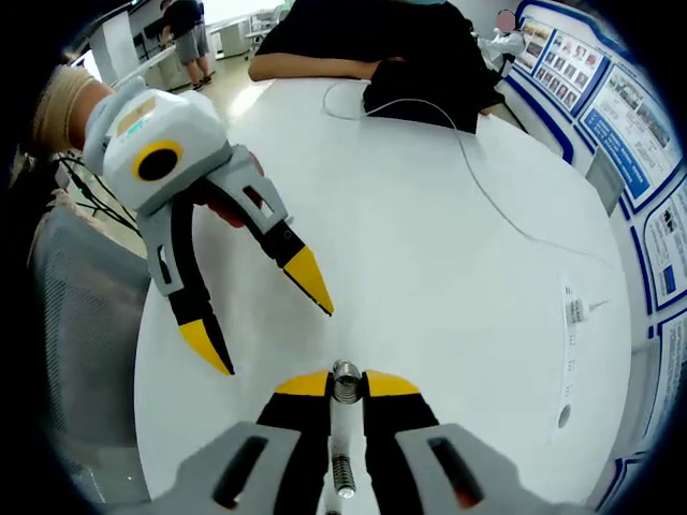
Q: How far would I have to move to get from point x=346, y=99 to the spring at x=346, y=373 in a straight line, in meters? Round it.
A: 0.44 meters.
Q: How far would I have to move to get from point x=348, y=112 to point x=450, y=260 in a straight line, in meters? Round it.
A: 0.29 meters.
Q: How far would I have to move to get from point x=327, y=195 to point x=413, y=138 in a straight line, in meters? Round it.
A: 0.19 meters.
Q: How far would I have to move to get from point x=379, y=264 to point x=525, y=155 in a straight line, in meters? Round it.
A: 0.48 meters.
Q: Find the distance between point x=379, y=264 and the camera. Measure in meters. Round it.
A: 0.22 meters.
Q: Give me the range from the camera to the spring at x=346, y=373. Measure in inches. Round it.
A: 4 inches.
